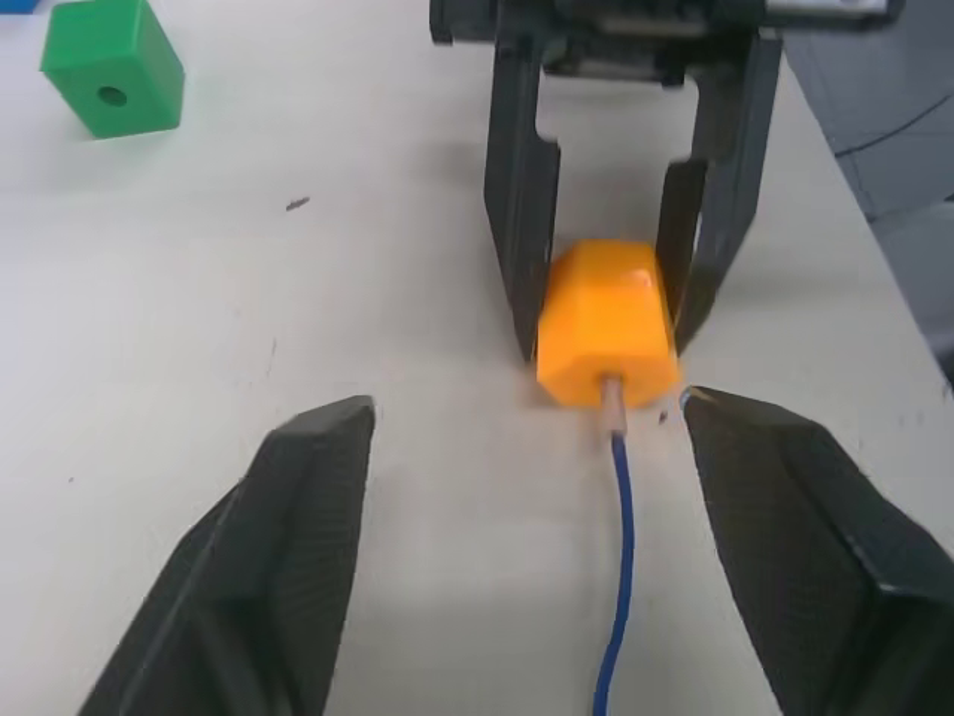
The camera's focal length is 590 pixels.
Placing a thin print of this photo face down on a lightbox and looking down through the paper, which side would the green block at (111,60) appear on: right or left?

right

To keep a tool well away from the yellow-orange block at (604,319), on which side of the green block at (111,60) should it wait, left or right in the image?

left

